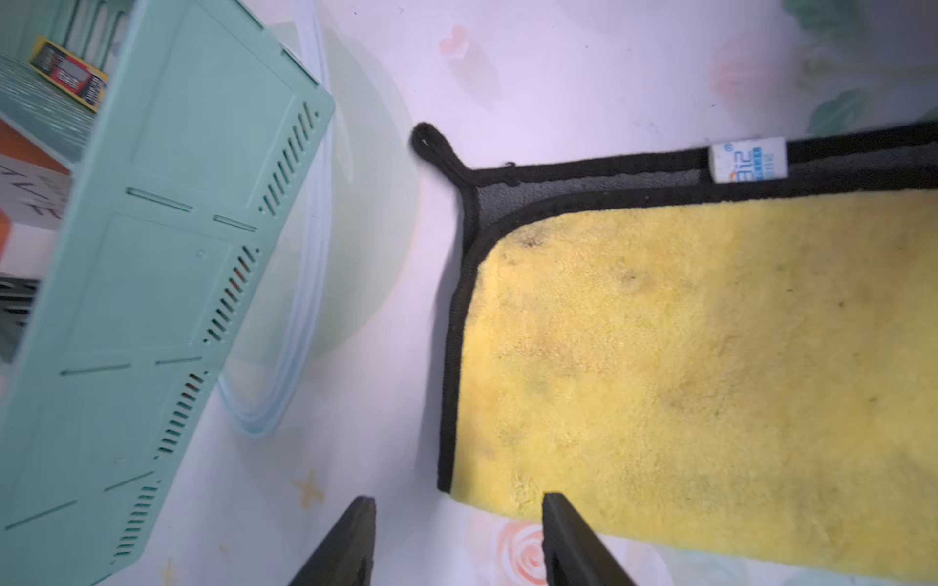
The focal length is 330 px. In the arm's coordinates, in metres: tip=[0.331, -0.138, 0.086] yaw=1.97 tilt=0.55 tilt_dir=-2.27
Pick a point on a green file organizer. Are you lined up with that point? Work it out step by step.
Green file organizer: pixel (190, 157)
Where the gripper would land: (497, 421)
Offset right in the picture ≈ -0.120 m
Offset up in the picture ≈ 0.110 m
Picture right, in the arm's axes = (cos(yaw), sin(yaw)) = (cos(1.97), sin(1.97)) = (-0.389, 0.921)
Picture up, in the arm's axes = (-sin(yaw), cos(yaw)) = (-0.921, -0.389)
Move = offset right · picture right + offset up · picture up = -0.120 · (-0.389, 0.921) + 0.110 · (-0.921, -0.389) = (-0.055, -0.153) m
Target = tip + move = (0.331, -0.138) + (-0.055, -0.153) = (0.276, -0.291) m
Distance to move = √((-0.055)² + (-0.153)²) = 0.163 m
Lined up (within 0.02 m)? 0.163 ≥ 0.02, so no
